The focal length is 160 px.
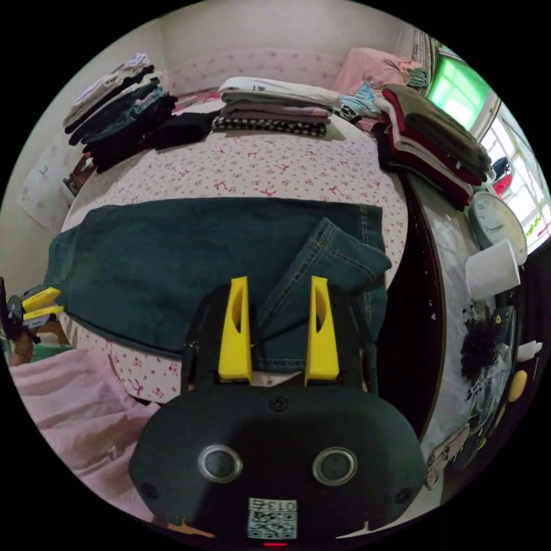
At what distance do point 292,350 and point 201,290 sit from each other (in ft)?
0.63

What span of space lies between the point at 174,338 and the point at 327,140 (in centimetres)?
80.2

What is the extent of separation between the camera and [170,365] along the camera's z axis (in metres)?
0.23

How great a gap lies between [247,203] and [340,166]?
35.2cm

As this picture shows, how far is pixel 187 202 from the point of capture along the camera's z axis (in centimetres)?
31.9

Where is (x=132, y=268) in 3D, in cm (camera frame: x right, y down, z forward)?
(-31.5, -2.4, 26.8)

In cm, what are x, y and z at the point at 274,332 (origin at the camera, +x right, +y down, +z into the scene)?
(-0.4, 8.8, 26.0)

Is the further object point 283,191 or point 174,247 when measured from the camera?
point 283,191

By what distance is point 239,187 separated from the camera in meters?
0.37

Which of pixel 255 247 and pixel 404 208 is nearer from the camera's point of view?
pixel 255 247

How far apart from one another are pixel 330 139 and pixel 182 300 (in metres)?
0.76

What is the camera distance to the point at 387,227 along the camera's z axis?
1.152 ft

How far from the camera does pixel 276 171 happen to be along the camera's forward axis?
392 mm

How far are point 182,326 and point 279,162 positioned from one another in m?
0.50

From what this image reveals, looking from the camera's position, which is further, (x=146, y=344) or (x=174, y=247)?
(x=174, y=247)

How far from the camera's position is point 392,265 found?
315 mm

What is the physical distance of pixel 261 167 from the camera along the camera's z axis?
0.40 metres

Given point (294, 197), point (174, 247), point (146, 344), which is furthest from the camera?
point (294, 197)

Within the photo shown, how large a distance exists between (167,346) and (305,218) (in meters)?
0.37

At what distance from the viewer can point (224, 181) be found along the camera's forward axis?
37.3cm

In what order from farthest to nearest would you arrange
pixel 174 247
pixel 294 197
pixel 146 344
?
pixel 294 197
pixel 174 247
pixel 146 344

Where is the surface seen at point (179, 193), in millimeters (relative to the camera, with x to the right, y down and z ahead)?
(-266, -237, 358)

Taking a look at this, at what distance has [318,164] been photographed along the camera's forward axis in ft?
1.36
